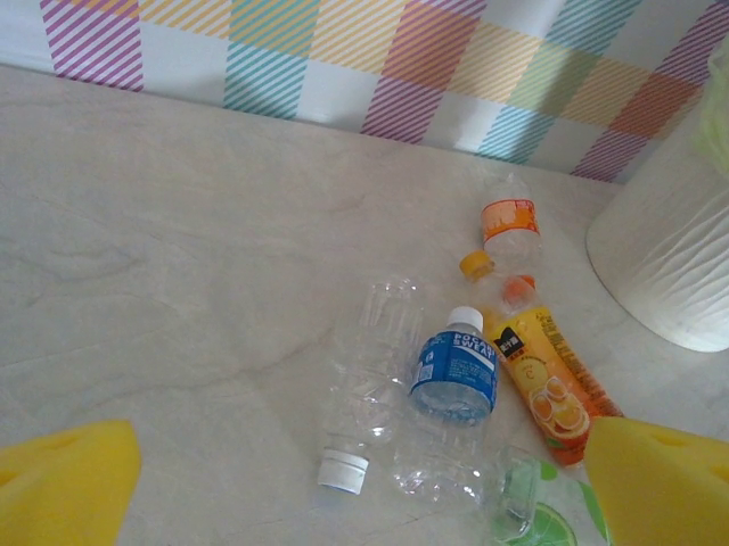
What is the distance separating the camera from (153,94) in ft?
1.668

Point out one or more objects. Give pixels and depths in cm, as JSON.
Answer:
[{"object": "orange juice bottle", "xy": [547, 381], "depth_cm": 36.3}, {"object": "cream bin", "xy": [672, 250], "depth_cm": 46.1}]

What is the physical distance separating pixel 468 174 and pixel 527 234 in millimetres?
157

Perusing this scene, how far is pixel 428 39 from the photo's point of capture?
0.502m

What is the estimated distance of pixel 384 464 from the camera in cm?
33.0

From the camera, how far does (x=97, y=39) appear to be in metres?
0.456

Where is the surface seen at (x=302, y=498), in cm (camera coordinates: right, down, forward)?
(-3.7, 15.1, 30.0)

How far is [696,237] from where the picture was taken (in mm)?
437

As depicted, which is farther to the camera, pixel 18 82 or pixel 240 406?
pixel 18 82

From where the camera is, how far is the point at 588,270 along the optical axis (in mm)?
551

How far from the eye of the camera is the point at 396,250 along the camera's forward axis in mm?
469

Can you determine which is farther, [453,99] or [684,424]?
[453,99]

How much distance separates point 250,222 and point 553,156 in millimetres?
475

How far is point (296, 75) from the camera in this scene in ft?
1.692

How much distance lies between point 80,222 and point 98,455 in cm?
35.9

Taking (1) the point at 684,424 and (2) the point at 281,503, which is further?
(1) the point at 684,424

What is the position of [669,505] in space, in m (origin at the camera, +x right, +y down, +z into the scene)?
(0.049, 0.037, 0.070)

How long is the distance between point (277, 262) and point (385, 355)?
0.148 metres
